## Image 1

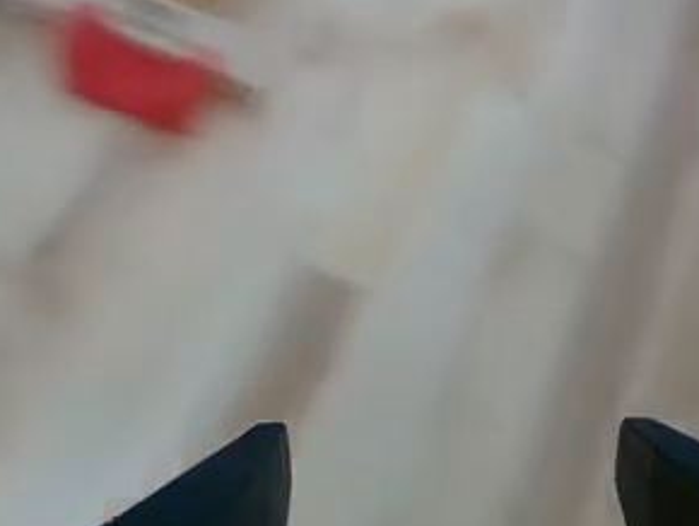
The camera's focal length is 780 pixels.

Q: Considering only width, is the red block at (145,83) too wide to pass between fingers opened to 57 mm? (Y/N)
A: N
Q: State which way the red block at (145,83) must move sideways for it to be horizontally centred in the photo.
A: right
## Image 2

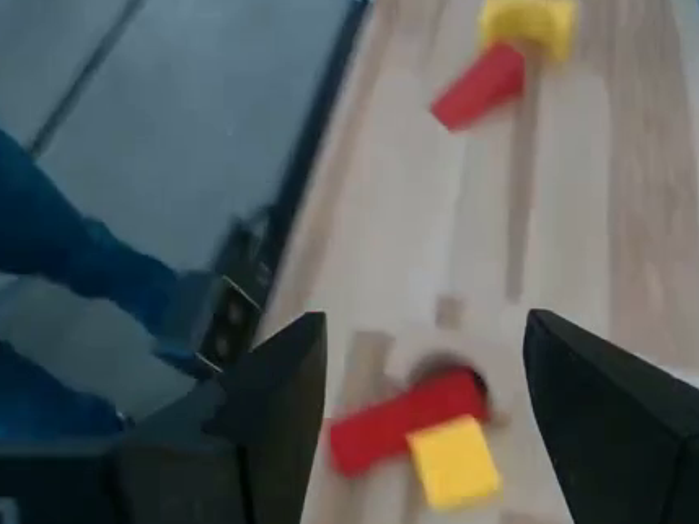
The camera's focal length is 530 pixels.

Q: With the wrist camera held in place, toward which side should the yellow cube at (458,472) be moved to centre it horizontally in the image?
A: left
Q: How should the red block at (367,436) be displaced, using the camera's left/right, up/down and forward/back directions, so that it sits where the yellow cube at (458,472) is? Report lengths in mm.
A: right: 38 mm, down: 5 mm, back: 29 mm
